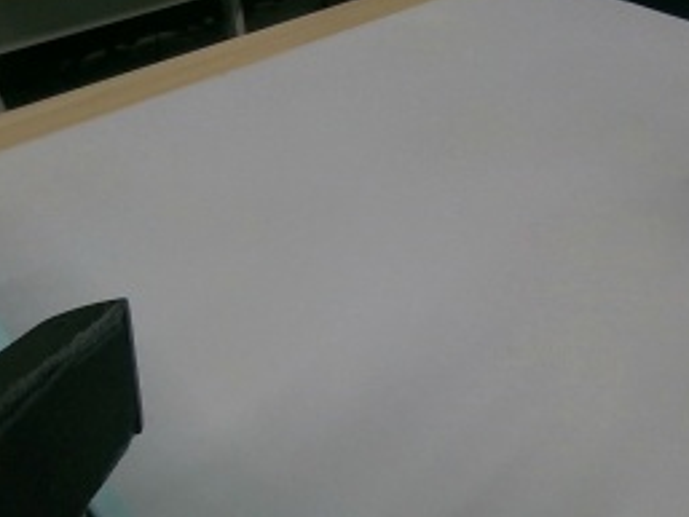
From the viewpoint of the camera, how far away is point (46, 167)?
391 millimetres

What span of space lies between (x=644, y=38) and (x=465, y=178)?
28.8 centimetres

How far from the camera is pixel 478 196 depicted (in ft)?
1.177

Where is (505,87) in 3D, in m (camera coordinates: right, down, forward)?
(0.128, -0.136, 0.461)

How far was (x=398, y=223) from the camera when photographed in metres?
0.342

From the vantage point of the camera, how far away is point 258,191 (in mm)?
367

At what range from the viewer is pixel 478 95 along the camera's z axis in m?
0.452

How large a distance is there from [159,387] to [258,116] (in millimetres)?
238

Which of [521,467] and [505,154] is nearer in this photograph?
[521,467]

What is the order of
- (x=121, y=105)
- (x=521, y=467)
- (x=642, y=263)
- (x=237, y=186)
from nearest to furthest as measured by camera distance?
(x=521, y=467), (x=642, y=263), (x=237, y=186), (x=121, y=105)

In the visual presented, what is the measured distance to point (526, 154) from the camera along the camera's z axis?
0.392 meters

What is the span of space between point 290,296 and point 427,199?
112 mm

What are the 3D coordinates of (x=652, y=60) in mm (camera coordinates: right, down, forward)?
(266, -171, 493)

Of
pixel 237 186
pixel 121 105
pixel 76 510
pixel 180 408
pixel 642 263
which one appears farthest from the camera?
pixel 121 105

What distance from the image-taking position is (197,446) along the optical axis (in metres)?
0.239

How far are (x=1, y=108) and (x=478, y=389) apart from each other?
5.405 ft

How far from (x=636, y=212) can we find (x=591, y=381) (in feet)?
0.449

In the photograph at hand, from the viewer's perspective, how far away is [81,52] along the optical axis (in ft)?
6.812

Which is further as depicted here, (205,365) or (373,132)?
(373,132)

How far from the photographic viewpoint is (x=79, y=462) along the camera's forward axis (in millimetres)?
71

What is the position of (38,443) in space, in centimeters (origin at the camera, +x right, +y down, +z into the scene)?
(-3.3, 2.0, 6.3)

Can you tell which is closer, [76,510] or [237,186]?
[76,510]

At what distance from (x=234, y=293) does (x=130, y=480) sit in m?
0.106
